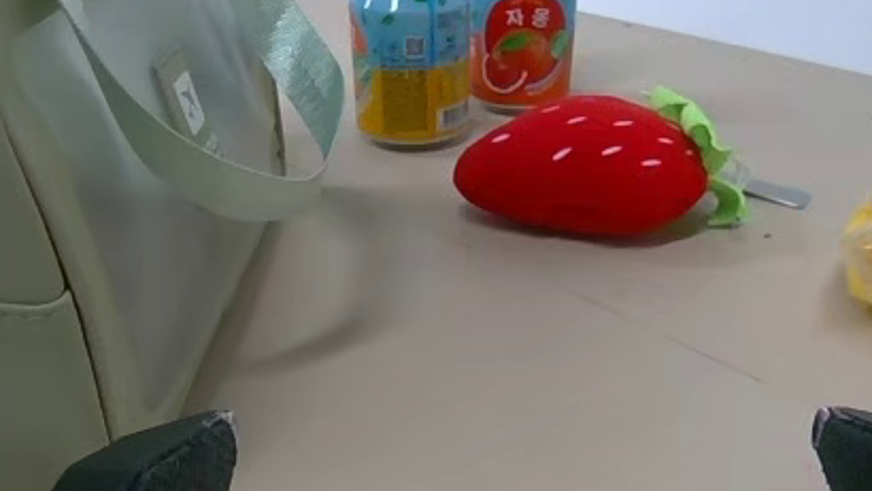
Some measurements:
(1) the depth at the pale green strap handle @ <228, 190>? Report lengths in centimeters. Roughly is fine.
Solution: 22
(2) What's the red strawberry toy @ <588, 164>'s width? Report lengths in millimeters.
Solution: 59
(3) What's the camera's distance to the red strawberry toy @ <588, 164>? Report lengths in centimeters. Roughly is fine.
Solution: 34
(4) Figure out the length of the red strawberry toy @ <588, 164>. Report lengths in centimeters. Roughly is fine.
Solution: 12
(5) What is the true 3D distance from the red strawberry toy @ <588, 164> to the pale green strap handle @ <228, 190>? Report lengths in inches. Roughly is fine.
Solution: 7
